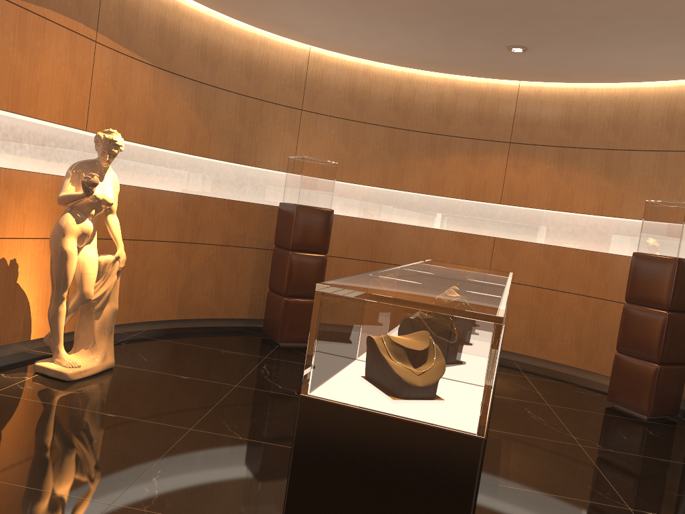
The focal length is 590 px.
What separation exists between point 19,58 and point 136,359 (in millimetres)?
2491

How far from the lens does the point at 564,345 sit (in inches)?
271

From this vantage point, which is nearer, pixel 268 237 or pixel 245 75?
pixel 245 75

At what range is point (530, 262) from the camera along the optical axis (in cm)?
708

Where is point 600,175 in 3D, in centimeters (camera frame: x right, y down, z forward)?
(291, -92, 669)

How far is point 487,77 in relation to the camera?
23.2 feet

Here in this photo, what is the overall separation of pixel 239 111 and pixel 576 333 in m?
4.55

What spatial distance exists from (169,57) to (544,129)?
4.28 metres

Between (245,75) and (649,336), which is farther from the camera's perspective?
(245,75)

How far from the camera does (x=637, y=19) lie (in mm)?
4684

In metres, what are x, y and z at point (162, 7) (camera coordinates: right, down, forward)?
(-1.70, -2.35, 5.61)

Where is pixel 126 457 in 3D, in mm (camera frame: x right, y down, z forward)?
(-1166, 1082, 3205)

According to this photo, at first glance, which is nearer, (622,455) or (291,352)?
(622,455)

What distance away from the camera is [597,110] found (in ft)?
22.1

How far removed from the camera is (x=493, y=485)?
138 inches

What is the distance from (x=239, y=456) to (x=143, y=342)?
8.47 feet

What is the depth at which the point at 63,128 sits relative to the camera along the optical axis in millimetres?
4789

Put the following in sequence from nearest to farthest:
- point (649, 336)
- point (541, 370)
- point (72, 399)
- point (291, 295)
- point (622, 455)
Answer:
point (72, 399) → point (622, 455) → point (649, 336) → point (291, 295) → point (541, 370)

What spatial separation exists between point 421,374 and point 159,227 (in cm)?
468

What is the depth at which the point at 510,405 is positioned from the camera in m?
5.24

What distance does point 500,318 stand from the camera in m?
1.78

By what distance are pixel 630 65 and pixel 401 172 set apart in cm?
272

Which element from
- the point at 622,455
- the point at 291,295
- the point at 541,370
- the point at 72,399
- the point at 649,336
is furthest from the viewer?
the point at 541,370
